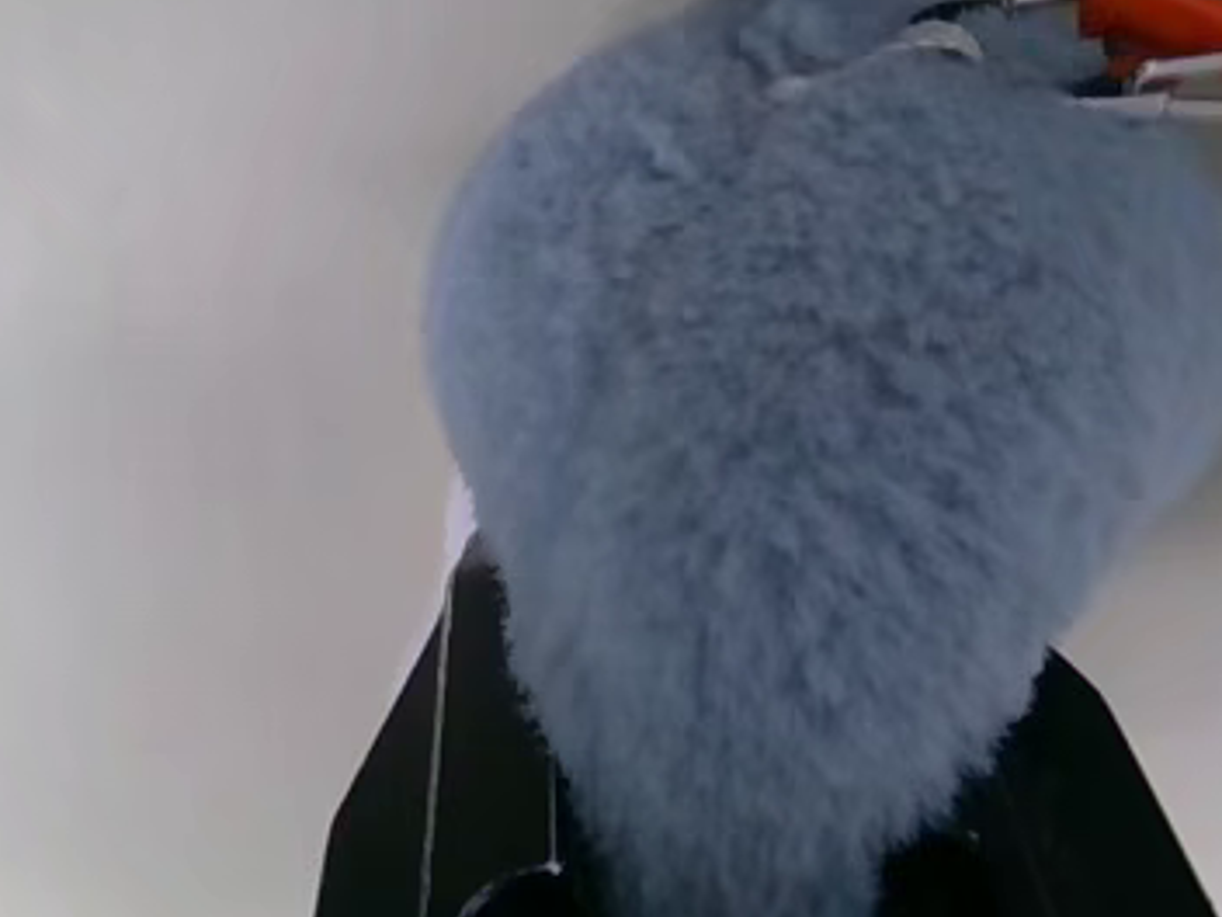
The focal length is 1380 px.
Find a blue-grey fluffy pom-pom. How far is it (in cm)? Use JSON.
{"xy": [834, 408], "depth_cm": 6.2}
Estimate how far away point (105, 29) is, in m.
0.116
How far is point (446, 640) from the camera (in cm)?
6.8
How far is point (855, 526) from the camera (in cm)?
6.1
